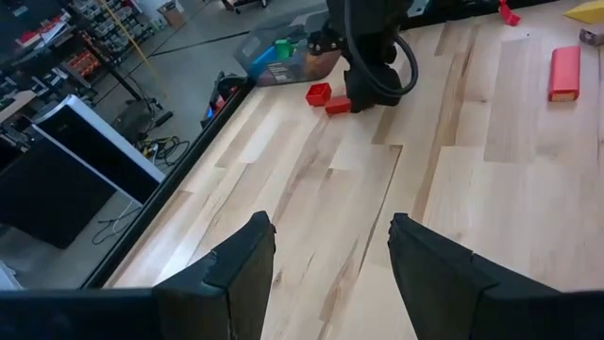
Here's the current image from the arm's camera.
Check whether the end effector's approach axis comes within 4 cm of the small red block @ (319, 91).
yes
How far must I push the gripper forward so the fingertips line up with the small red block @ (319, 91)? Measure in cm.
41.1 cm
